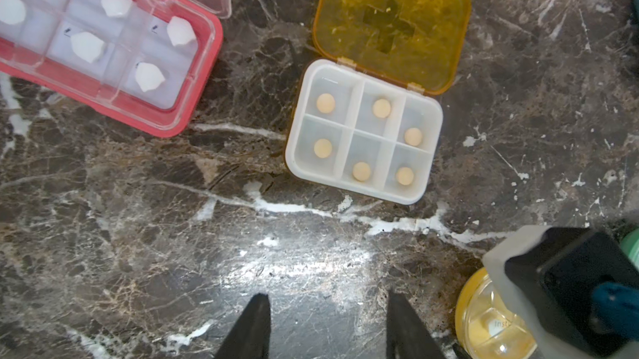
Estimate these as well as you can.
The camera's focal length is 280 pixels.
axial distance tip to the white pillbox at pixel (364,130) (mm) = 113
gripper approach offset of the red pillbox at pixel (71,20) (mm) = 92
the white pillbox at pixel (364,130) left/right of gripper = right
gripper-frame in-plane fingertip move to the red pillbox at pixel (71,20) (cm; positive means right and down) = [-12.8, -7.9]
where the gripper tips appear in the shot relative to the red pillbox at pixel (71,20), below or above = below
